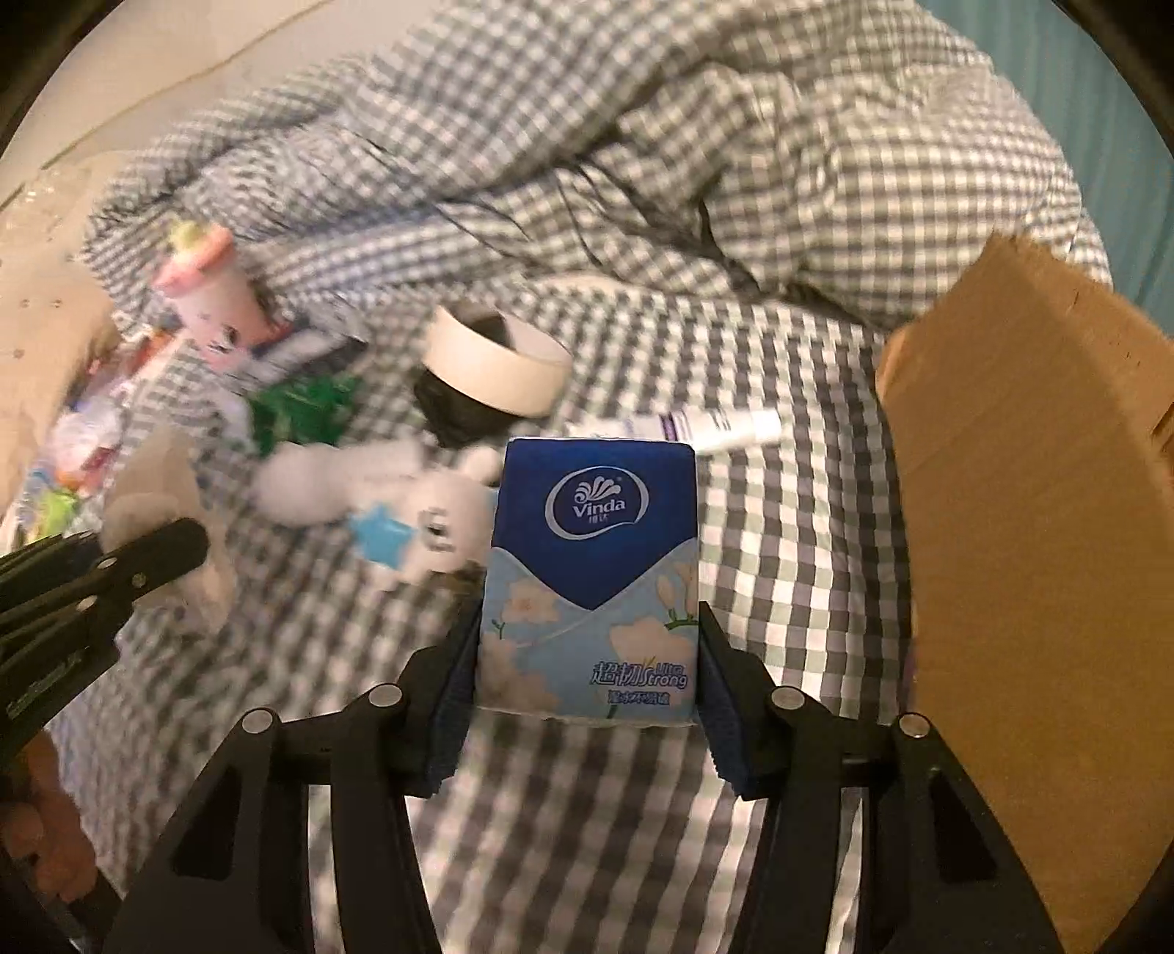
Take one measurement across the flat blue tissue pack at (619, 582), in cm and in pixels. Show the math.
Real size ≈ 5.0 cm
Opposite edges: (486, 575), (696, 586)
Apparent size = √((696 - 486)² + (586 - 575)²) = 210 px
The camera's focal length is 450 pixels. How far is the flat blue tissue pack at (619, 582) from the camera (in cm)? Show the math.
Depth = focal length × real size / apparent size = 450 × 5.0 / 210 = 10.7 cm
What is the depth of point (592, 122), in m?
0.242
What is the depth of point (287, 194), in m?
0.283
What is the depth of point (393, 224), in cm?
33.0
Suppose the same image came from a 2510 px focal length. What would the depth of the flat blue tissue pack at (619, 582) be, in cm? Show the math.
Depth = focal length × real size / apparent size = 2510 × 5.0 / 210 = 59.8 cm
